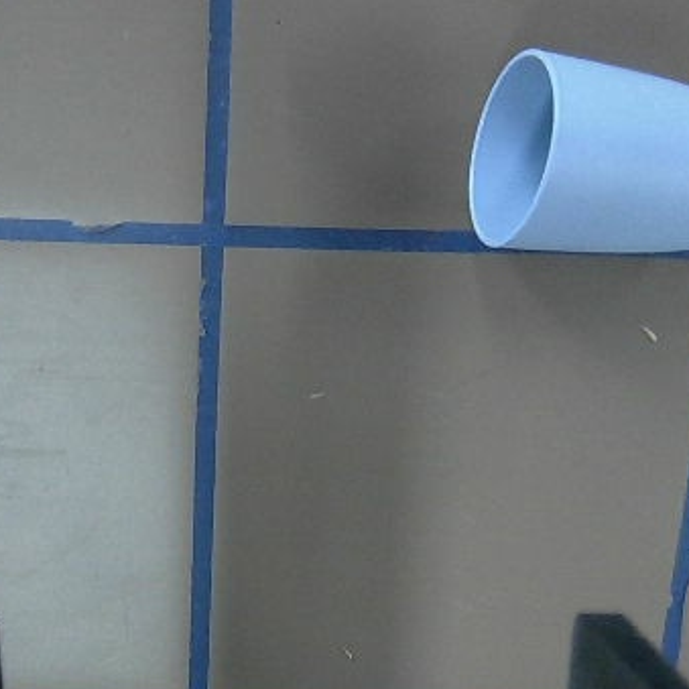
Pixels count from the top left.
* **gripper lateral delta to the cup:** right 4.9 inches
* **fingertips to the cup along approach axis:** 8.4 inches
